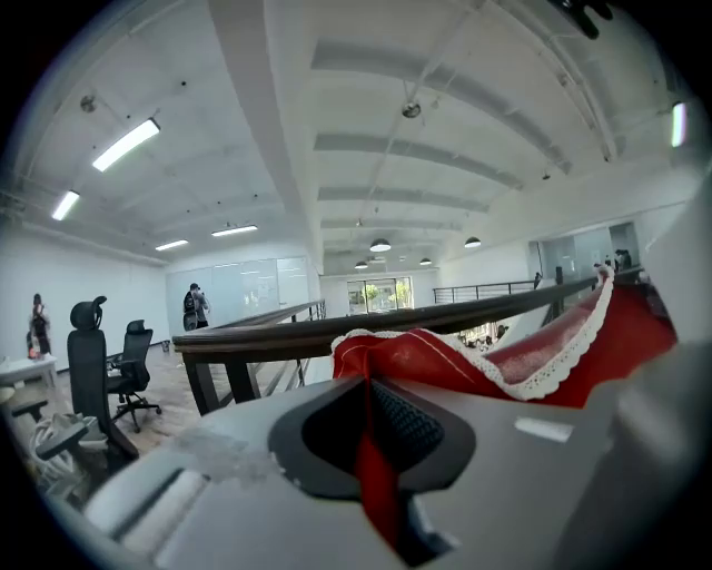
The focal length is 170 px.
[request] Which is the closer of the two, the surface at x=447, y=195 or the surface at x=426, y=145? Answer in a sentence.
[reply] Between the surface at x=447, y=195 and the surface at x=426, y=145, the one more in the foreground is the surface at x=426, y=145.
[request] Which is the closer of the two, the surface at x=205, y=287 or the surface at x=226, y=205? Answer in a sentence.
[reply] Between the surface at x=205, y=287 and the surface at x=226, y=205, the one more in the foreground is the surface at x=226, y=205.
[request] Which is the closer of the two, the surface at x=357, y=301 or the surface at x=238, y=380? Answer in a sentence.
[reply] Between the surface at x=357, y=301 and the surface at x=238, y=380, the one more in the foreground is the surface at x=238, y=380.
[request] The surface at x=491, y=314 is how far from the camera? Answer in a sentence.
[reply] Relative to the camera, the surface at x=491, y=314 sits at a depth of 0.45 m.
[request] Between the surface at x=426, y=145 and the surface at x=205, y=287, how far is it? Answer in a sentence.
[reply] The actual distance between the surface at x=205, y=287 and the surface at x=426, y=145 is close to 6.94 m.
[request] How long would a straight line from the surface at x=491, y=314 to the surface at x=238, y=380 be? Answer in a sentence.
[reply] In the real scene, the surface at x=491, y=314 and the surface at x=238, y=380 are separated by 0.73 m, point to point.
